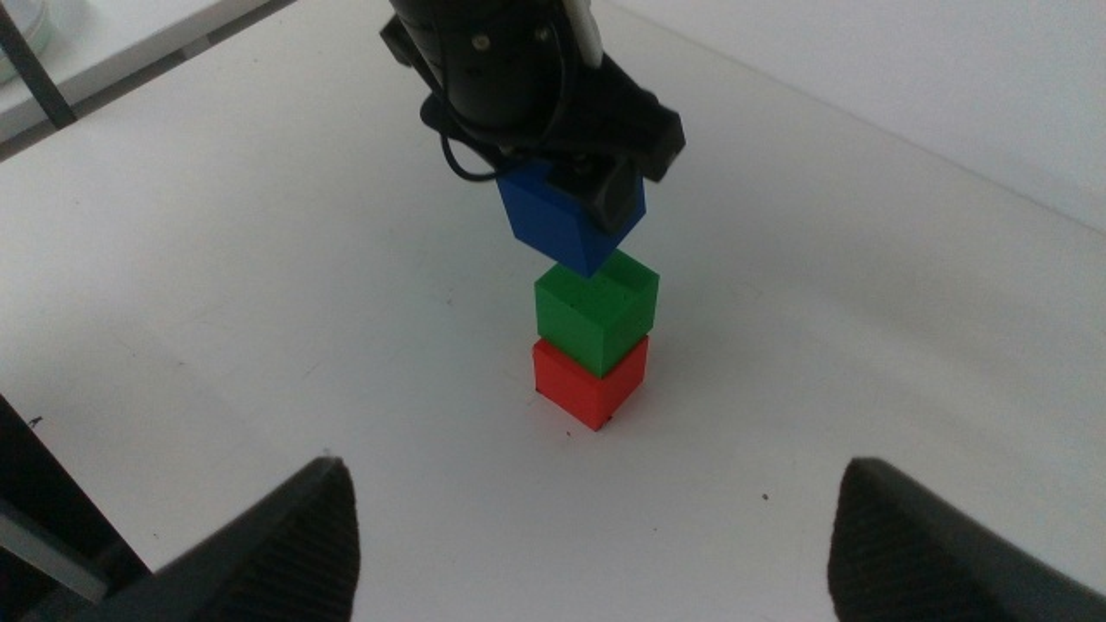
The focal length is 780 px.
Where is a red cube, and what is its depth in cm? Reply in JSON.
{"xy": [590, 396], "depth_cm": 45.0}
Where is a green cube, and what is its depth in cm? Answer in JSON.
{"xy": [597, 311], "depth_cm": 40.2}
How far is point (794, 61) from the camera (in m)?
0.65
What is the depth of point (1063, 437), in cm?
47.3
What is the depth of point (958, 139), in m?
0.60
